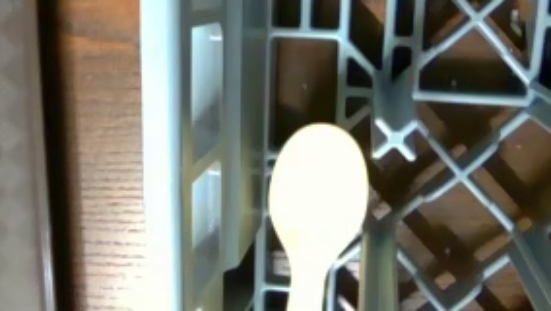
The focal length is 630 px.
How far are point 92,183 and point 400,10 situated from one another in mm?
145

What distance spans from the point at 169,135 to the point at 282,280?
0.118 metres

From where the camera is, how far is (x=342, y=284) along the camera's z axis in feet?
0.843

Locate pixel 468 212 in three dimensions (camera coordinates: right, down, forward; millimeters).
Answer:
(75, 22, 244)

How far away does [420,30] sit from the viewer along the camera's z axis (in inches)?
8.43

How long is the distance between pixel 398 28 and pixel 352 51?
1.8cm

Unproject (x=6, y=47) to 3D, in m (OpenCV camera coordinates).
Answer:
(-0.109, -0.044, 0.256)

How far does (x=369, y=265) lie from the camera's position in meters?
0.200

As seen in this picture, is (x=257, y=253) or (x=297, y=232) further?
(x=257, y=253)

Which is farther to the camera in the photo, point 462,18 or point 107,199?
point 107,199

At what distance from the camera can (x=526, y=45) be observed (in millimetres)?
212

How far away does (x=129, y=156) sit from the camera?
26.1 centimetres

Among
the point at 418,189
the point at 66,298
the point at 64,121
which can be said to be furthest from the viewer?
the point at 66,298

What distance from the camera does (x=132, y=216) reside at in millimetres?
268

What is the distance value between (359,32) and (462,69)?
39 mm

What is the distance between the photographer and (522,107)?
213mm

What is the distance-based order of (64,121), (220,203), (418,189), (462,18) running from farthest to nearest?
(64,121)
(418,189)
(462,18)
(220,203)

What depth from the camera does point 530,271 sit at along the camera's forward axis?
203mm

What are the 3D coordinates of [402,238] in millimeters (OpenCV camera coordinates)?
(51, 33, 251)

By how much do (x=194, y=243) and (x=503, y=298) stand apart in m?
0.140

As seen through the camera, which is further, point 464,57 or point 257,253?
point 257,253

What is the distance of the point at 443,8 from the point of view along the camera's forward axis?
0.709ft

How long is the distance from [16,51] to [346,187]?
14.8cm
